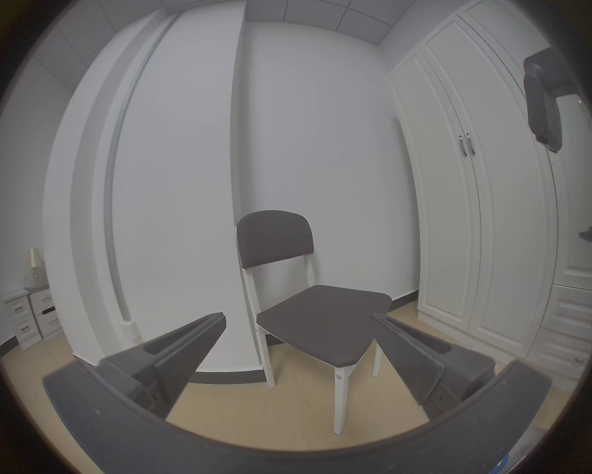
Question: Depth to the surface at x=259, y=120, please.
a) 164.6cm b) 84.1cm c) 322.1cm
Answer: b

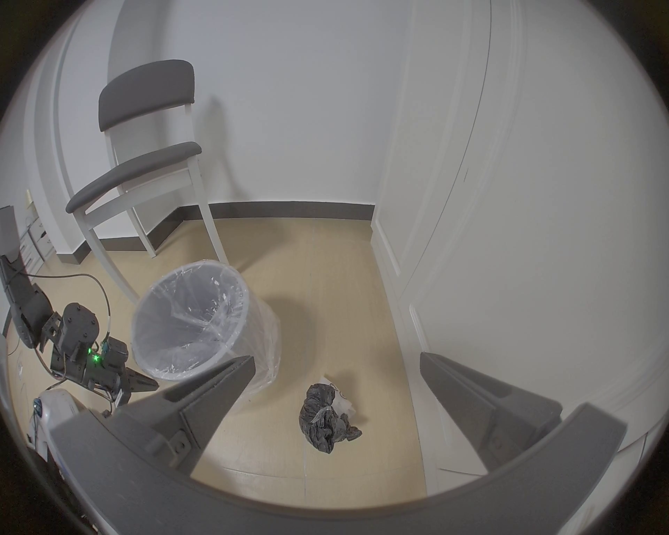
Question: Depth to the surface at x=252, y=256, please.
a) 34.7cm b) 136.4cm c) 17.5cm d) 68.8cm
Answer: d

